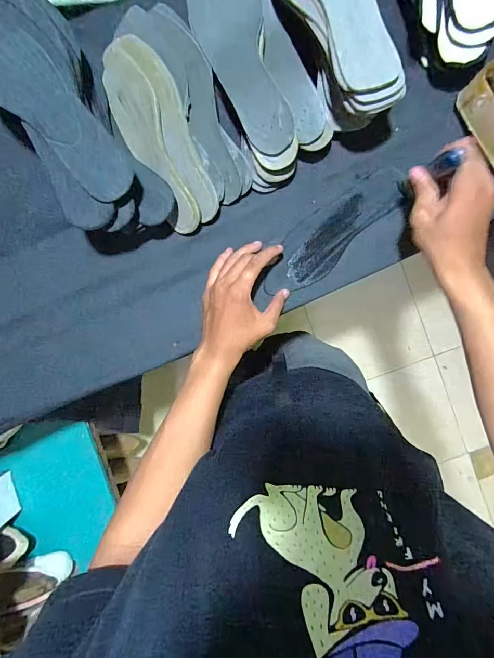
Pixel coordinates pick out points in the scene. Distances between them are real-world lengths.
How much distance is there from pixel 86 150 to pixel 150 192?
0.259 feet

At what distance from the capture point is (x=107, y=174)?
15.19 inches

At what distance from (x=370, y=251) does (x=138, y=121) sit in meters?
0.356

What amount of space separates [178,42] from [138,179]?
17.2cm

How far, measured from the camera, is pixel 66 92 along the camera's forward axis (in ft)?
1.256

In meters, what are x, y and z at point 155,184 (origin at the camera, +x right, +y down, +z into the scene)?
(-0.110, -0.175, 0.438)

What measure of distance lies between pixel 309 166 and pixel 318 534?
444 mm

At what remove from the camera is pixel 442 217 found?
0.382 m

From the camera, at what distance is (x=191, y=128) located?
0.456 m

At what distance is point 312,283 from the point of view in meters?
0.502

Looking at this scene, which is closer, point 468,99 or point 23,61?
point 23,61

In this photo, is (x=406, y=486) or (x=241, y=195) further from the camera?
(x=241, y=195)

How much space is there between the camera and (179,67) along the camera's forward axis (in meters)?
0.442

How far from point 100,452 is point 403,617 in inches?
30.51

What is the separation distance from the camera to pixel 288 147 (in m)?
0.435

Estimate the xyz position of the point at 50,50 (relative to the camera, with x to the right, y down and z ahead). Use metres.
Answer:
(-0.207, -0.293, 0.381)

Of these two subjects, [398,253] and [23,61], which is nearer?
[23,61]

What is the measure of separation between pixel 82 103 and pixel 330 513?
0.461 m

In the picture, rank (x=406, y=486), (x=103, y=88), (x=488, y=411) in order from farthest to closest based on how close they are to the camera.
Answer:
(x=103, y=88)
(x=488, y=411)
(x=406, y=486)

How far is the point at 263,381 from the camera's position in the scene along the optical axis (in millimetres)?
538

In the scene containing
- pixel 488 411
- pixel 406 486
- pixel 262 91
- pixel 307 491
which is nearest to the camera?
pixel 307 491

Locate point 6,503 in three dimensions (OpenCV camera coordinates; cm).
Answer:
(-49.6, 36.0, 74.7)

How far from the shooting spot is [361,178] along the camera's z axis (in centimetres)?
49.3
